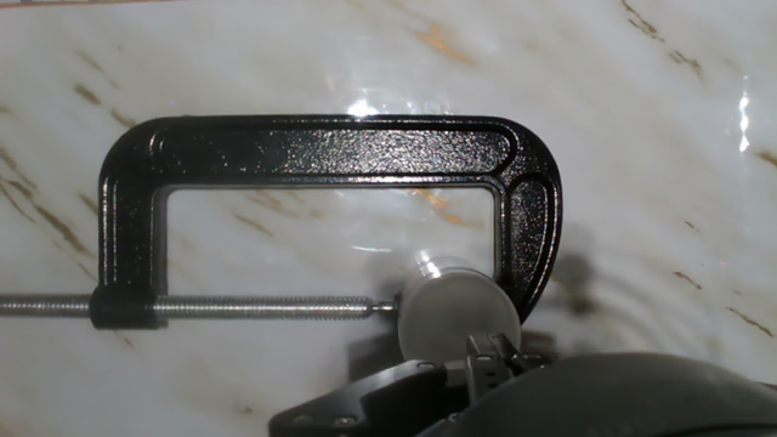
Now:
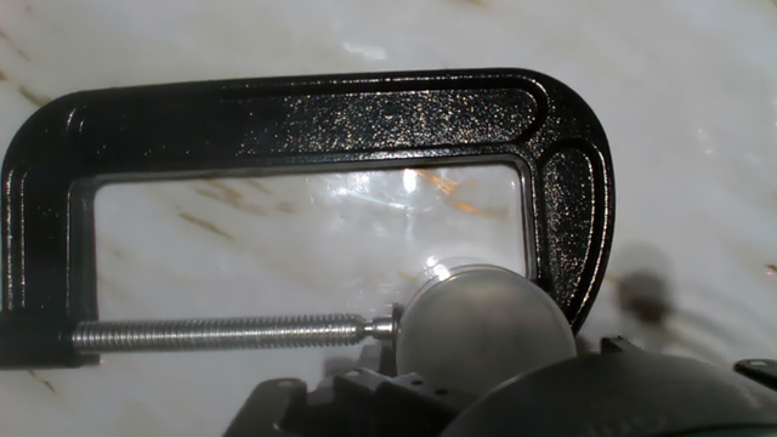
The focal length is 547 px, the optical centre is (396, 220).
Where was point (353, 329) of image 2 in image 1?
[365, 308]
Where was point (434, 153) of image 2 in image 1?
[430, 179]
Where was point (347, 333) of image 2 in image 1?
[360, 311]
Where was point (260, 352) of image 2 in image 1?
[292, 322]
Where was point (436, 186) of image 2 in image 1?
[430, 202]
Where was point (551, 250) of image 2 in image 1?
[513, 255]
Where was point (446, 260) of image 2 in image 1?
[435, 259]
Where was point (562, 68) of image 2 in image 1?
[530, 117]
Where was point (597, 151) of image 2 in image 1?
[552, 183]
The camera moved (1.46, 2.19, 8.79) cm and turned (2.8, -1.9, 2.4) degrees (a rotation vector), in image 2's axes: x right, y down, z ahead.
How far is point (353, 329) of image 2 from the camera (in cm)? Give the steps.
In image 1: (365, 308)
Lens distortion: small
With the camera's turn undone = (365, 308) rotated by (-2.8, 1.9, -2.4) degrees = (387, 336)
Shift in x = 387 - 353 = 34 px
Pixels from centre = 387 - 396 = -9 px
Depth = (focal length * move right - pixels from centre * move ahead) / shift = (547 * 1.46 - (-9) * 8.79) / 34 = (798.62 - (-79.11)) / 34 = 877.73 / 34 = 25.8 cm
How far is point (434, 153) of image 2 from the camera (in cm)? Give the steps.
In image 1: (430, 179)
Lens distortion: small
With the camera's turn undone = (430, 179) rotated by (-2.8, 1.9, -2.4) degrees = (447, 204)
Shift in y = 204 - 153 = 51 px
Pixels from centre = 204 - 220 = -16 px
Depth = (focal length * move down - pixels from centre * move ahead) / shift = (547 * 2.19 - (-16) * 8.79) / 51 = (1197.93 - (-140.64)) / 51 = 1338.57 / 51 = 26.2 cm
